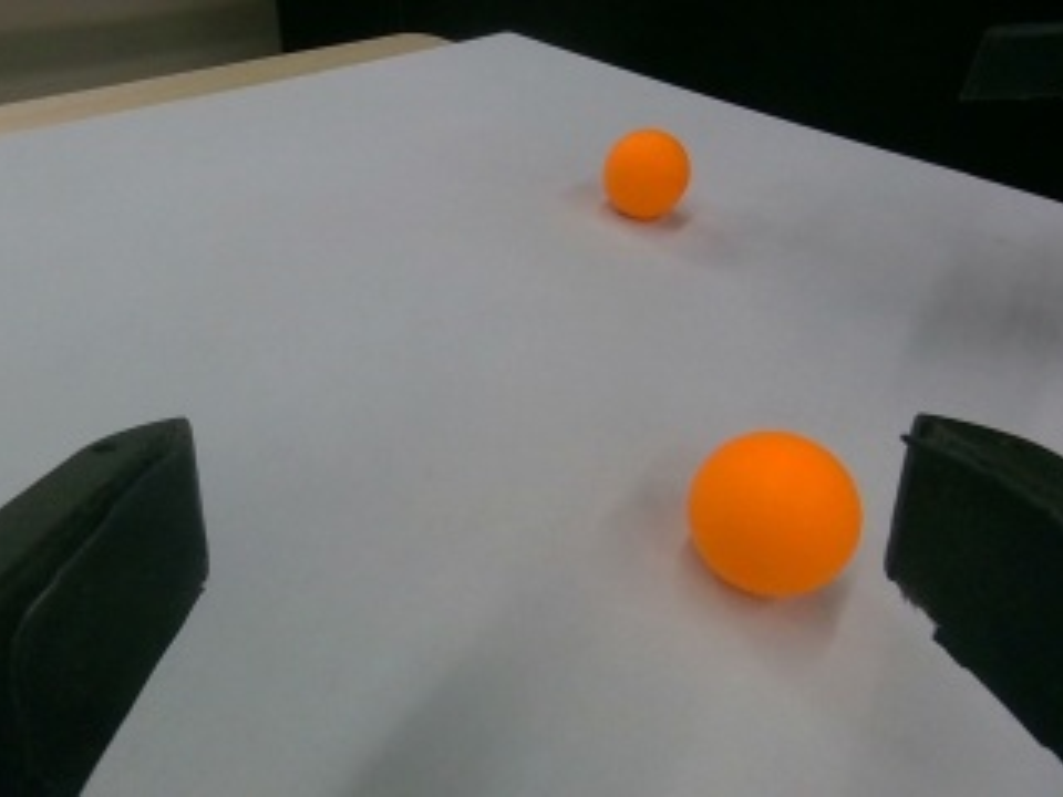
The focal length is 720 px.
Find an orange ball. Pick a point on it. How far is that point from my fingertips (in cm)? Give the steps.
Where the fingertips would meet: pixel (533, 446), depth ≈ 11.4 cm
Orange ball: pixel (772, 503), depth ≈ 16.5 cm
Ahead = object depth - fingertip depth = 16.5 - 11.4 = 5.1 cm
Right of the fingertips ≈ 5.9 cm
Down from the fingertips ≈ 1.6 cm
Straight-line distance = sqrt(ahead^2 + right^2 + down^2) = sqrt(5.1^2 + 5.9^2 + 1.6^2) = 8.0 cm
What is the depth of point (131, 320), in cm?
24.8
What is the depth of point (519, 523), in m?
0.196
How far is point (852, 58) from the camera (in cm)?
74.4
